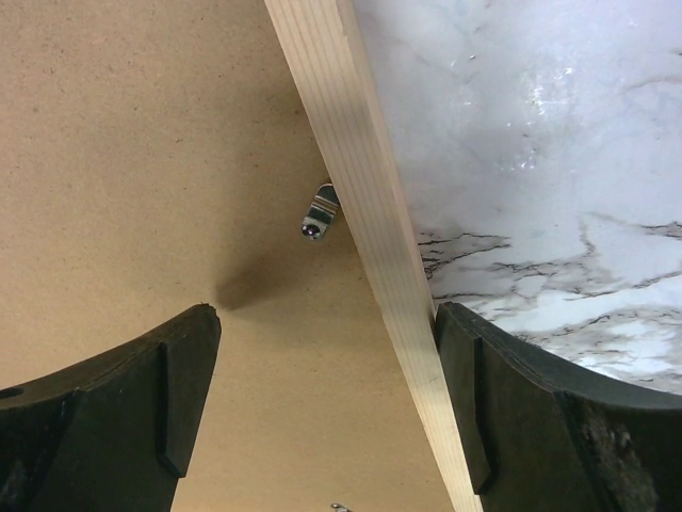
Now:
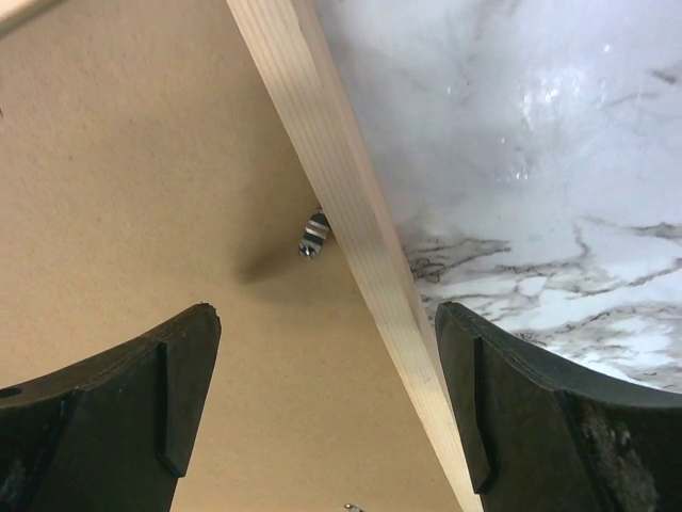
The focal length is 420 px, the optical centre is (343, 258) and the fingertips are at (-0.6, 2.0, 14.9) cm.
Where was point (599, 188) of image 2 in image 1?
[610, 181]
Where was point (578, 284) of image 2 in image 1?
[579, 285]
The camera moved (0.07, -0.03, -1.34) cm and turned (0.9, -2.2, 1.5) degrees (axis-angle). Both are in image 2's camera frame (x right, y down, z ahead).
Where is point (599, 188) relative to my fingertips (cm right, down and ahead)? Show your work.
In image 1: (610, 181)
Lens distortion: small
Corrected for the turn = (610, 181) rotated by (-0.9, 2.2, -1.5) degrees = (630, 179)
Disparity in x = 630 - 599 = 31 px
Pixels from centre = 630 - 343 = 287 px
Depth = (focal length * move right - pixels from centre * move ahead) / disparity = (420 * 0.07 - 287 * (-1.34)) / 31 = (29.4 - (-384.58)) / 31 = 413.98 / 31 = 13.4 cm
Right of the camera = (x - centre x) * depth / focal length = (599 - 343) * 13.4 / 420 = 8.2 cm
Down from the camera = (y - centre y) * depth / focal length = (188 - 258) * 13.4 / 420 = -2.2 cm
From the fingertips = (right, down, depth) - fingertips = (8.2, -2.2, 13.4) - (-0.6, 2.0, 14.9) = (8.8, -4.2, -1.5) cm
Would the fingertips close on that exact spot? no
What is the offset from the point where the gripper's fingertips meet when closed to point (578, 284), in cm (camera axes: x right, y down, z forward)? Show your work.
In image 1: (579, 285)
Lens distortion: small
Corrected for the turn = (579, 285) rotated by (-0.9, 2.2, -1.5) degrees = (602, 286)
Disparity in x = 602 - 578 = 24 px
Pixels from centre = 602 - 343 = 259 px
Depth = (focal length * move right - pixels from centre * move ahead) / disparity = (420 * 0.07 - 259 * (-1.34)) / 24 = (29.4 - (-347.06)) / 24 = 376.46 / 24 = 15.7 cm
Right of the camera = (x - centre x) * depth / focal length = (578 - 343) * 15.7 / 420 = 8.8 cm
Down from the camera = (y - centre y) * depth / focal length = (284 - 258) * 15.7 / 420 = 1.0 cm
From the fingertips = (right, down, depth) - fingertips = (8.8, 1.0, 15.7) - (-0.6, 2.0, 14.9) = (9.4, -1.0, 0.8) cm
Would the fingertips close on that exact spot? no
